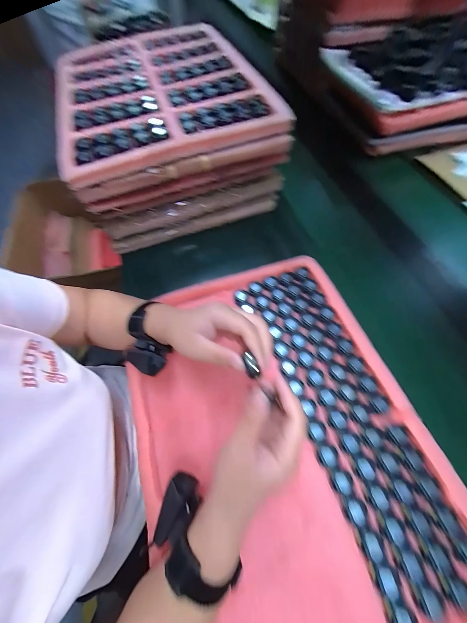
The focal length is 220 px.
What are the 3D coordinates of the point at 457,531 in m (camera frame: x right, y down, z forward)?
(0.257, 0.253, 0.253)

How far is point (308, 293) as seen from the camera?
1.326 feet

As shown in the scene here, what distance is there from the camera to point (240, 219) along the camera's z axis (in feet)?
1.698

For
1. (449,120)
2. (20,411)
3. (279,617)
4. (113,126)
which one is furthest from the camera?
(449,120)

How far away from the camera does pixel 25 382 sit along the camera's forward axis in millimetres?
216

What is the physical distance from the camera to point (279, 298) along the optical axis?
40.0cm

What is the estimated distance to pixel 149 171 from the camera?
0.358 metres

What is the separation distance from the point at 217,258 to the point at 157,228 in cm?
15.8

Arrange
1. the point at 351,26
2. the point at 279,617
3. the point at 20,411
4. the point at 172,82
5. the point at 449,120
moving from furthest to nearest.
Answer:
the point at 351,26 → the point at 449,120 → the point at 172,82 → the point at 279,617 → the point at 20,411

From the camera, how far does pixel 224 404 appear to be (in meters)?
0.338

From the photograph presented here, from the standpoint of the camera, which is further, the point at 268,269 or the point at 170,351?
the point at 268,269

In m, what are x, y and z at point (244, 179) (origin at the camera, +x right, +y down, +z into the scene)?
(0.021, -0.262, 0.437)

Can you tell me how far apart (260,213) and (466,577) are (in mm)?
623

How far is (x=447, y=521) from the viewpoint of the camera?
0.257 meters

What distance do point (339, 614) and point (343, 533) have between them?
0.065 metres

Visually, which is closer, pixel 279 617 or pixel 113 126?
pixel 279 617

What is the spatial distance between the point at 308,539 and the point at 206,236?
21.23 inches

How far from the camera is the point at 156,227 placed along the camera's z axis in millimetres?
467

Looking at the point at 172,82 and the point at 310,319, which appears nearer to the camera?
the point at 310,319

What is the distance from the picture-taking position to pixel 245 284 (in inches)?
16.37

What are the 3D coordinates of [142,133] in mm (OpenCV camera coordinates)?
(-149, -291, 360)

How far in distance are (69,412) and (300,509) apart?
0.298 meters

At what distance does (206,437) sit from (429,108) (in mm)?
940
